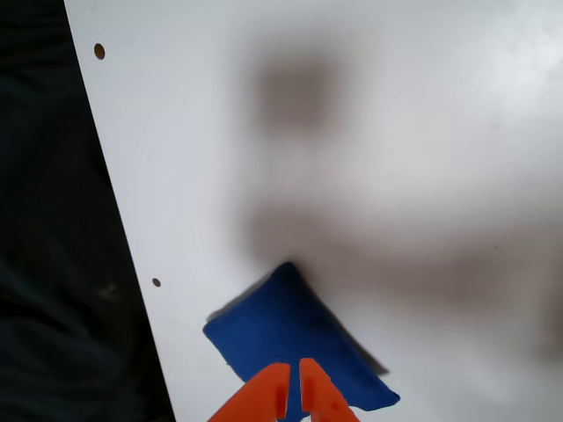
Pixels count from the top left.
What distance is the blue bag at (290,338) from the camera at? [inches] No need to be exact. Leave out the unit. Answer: 8
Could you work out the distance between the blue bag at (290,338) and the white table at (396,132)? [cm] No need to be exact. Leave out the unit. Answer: 14
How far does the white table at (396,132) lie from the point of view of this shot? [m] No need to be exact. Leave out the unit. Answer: 0.14
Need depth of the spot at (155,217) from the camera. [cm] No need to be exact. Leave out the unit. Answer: 22
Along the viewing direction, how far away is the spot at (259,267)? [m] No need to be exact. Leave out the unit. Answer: 0.20
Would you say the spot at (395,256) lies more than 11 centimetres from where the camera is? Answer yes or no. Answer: Yes
